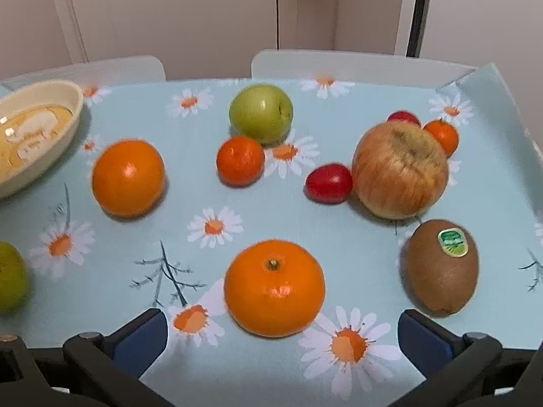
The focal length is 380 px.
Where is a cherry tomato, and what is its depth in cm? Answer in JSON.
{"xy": [329, 184], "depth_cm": 27.5}
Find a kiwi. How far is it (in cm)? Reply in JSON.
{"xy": [437, 263], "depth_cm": 21.2}
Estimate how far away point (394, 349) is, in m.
0.21
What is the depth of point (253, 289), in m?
0.20
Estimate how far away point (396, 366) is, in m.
0.20
